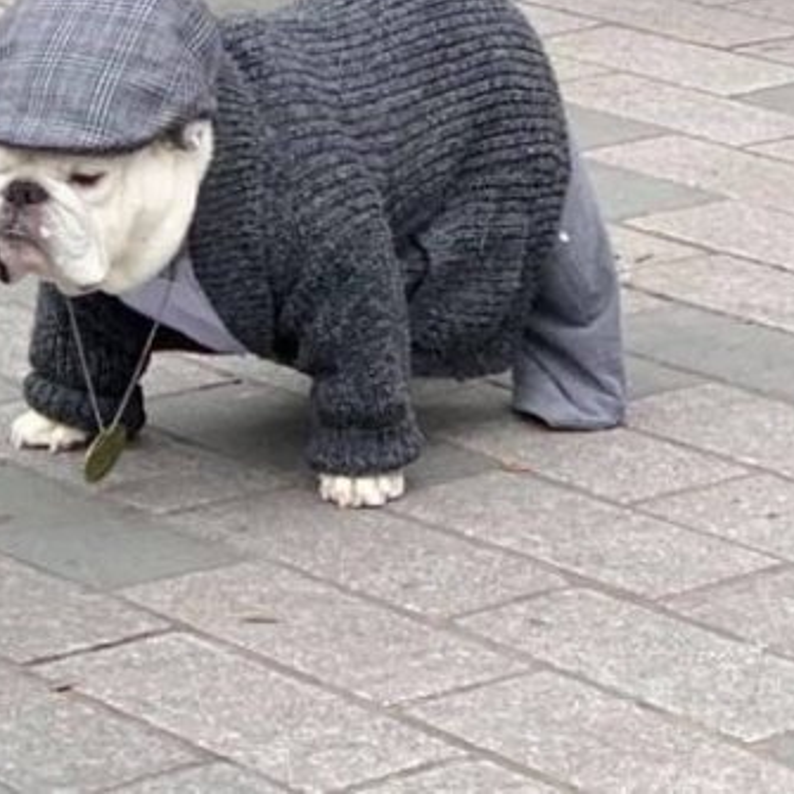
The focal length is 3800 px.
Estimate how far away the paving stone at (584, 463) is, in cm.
473.0
